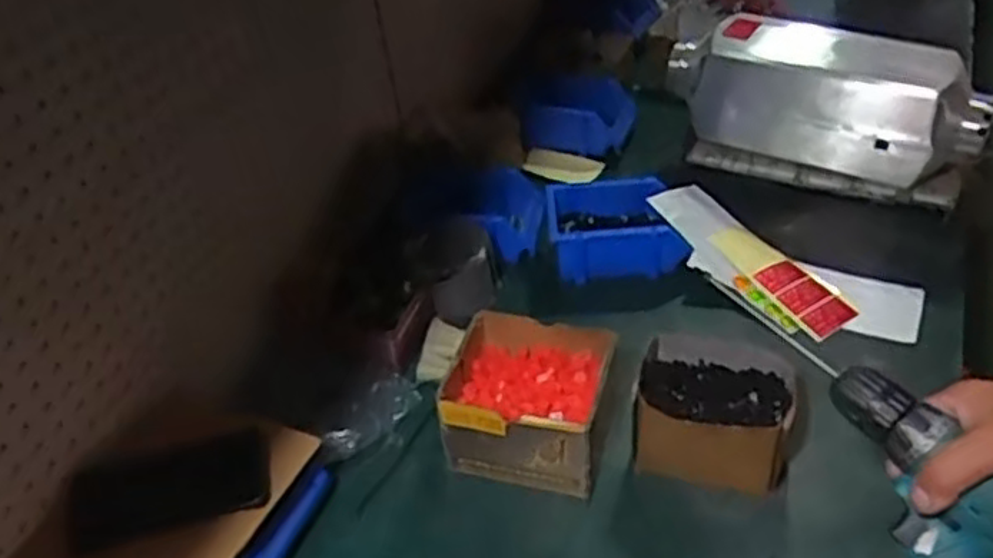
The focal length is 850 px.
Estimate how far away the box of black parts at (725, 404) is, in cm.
83.0
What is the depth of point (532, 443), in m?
0.797
